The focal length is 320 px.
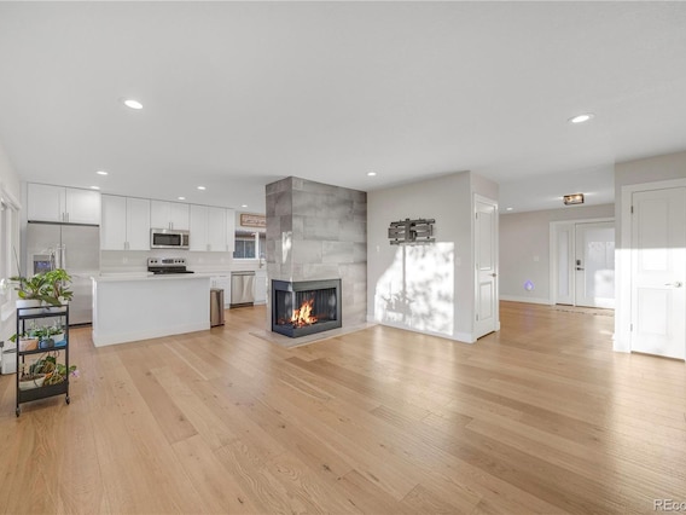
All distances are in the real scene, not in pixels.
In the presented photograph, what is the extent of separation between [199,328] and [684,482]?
541cm

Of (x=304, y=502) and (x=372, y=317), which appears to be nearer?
(x=304, y=502)

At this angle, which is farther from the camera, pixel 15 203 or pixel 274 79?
pixel 15 203

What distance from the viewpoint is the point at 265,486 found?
5.45 ft

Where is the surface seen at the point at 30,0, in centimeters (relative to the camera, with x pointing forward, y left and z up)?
(146, 143, 118)

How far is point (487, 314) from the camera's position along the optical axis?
15.9 feet

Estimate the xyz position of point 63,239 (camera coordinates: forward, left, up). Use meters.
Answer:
(5.31, 4.65, 0.29)

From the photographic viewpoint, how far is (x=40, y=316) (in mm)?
2539

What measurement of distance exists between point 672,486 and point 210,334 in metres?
5.01

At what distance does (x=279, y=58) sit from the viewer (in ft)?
6.11

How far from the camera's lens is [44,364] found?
2.65m

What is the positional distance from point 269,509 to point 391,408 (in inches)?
48.8

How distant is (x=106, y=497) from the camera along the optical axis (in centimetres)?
159

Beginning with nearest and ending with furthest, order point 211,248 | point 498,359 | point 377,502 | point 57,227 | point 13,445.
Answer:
1. point 377,502
2. point 13,445
3. point 498,359
4. point 57,227
5. point 211,248

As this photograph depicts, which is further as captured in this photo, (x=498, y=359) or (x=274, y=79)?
(x=498, y=359)

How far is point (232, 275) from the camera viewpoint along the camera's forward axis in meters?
7.43

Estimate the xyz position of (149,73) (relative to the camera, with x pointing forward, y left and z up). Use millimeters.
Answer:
(2014, 1227, 1166)

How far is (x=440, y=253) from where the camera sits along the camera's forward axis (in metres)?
4.76

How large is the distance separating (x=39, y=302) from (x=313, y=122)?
2.67 meters

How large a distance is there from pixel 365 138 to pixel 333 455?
2672mm

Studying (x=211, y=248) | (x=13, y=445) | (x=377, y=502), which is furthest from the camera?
(x=211, y=248)

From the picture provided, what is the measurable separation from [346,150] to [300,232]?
1.64 metres

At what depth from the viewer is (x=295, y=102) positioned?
2380 mm
